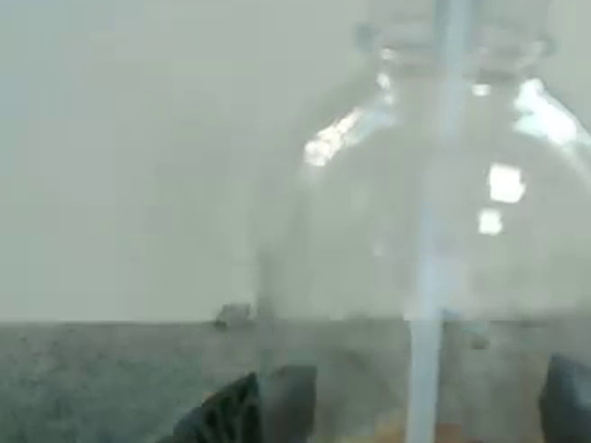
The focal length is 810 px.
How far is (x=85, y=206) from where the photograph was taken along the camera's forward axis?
28.6cm

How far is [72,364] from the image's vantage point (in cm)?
28.6

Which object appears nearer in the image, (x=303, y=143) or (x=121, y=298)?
(x=303, y=143)

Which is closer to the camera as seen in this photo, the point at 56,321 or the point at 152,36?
the point at 152,36

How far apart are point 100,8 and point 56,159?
0.052 m

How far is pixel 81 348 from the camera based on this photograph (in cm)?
29.5

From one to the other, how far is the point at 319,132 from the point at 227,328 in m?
0.083

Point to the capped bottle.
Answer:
(440, 254)

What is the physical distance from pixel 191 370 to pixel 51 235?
2.60 inches

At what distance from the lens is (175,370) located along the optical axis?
27.8 cm

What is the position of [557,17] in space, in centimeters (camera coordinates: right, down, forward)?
(8.3, -6.6, 25.2)

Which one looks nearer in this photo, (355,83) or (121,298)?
(355,83)

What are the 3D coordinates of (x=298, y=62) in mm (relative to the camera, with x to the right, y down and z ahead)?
(1, -51, 263)

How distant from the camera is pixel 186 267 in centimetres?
29.3

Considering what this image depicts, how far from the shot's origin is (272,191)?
27.9 centimetres

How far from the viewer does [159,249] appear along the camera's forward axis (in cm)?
29.1

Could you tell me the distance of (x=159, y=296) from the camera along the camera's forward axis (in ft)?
0.976
